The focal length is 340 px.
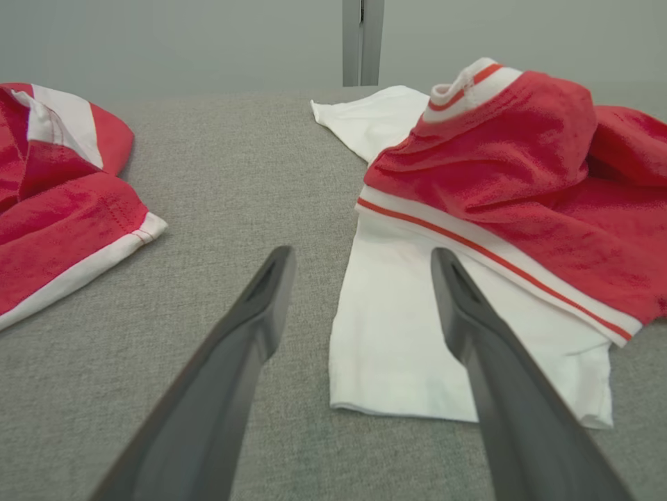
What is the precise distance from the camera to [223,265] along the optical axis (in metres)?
0.193

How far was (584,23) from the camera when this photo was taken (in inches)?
26.44

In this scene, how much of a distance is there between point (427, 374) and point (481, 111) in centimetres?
11.6

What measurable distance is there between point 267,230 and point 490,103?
0.138m

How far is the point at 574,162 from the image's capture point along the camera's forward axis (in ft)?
0.527

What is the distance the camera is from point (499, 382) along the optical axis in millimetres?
64

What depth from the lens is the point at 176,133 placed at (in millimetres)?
302

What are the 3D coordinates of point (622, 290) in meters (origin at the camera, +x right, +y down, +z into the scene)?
(0.150, 0.021, 0.164)

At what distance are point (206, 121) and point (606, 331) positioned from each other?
341mm

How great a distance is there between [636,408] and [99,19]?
0.813 meters

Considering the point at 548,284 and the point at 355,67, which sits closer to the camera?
the point at 548,284

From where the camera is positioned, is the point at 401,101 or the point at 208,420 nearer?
the point at 208,420

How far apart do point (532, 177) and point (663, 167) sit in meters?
0.104

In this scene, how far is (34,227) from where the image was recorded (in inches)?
7.21

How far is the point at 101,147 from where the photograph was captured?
0.260m

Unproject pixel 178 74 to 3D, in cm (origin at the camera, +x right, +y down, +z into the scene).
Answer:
(-29.1, -33.1, 63.5)

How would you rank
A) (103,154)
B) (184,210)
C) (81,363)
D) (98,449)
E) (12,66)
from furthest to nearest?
(12,66)
(103,154)
(184,210)
(81,363)
(98,449)

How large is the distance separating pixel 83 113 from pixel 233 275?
233mm

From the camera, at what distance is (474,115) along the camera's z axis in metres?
0.138

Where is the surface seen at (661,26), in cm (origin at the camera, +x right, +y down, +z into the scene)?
(76.7, -52.4, 69.5)

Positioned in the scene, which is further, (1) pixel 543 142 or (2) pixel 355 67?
(2) pixel 355 67

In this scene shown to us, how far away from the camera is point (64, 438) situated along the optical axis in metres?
0.140

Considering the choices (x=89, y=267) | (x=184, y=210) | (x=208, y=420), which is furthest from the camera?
(x=184, y=210)
